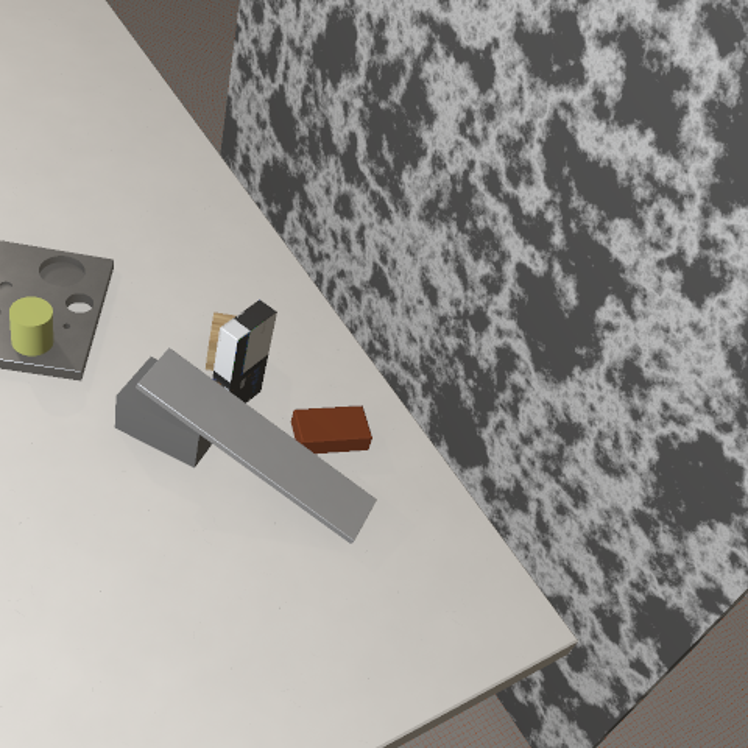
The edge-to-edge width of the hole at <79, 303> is 0.028 meters.
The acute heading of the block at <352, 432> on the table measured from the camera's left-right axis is 14 degrees.
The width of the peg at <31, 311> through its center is 0.040 meters.
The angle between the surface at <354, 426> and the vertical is 90 degrees.
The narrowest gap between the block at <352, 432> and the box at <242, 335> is 0.047 meters.
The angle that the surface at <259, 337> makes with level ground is 90 degrees.
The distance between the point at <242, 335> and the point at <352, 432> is 0.156 meters.
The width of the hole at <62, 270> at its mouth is 0.047 meters.
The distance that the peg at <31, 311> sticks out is 0.042 meters.
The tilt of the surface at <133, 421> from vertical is 0 degrees.
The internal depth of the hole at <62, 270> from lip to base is 0.010 meters.
